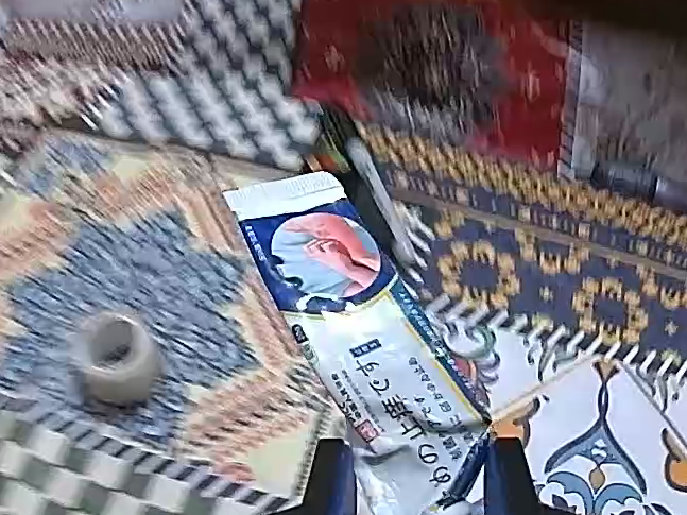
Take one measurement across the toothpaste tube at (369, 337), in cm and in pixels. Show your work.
True span ≈ 2.6 cm
Opposite edges: (312, 365), (424, 312)
Span in pixels = √((424 − 312)² + (365 − 312)²) = 124 px
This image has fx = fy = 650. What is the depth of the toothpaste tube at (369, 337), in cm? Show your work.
Depth = focal length × true span / span in pixels = 650 × 2.6 / 124 = 13.6 cm
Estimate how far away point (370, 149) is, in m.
0.375
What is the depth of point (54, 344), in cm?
27.2
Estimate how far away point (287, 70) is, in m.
0.465
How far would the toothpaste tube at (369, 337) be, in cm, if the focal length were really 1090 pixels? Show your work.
Depth = focal length × true span / span in pixels = 1090 × 2.6 / 124 = 22.9 cm
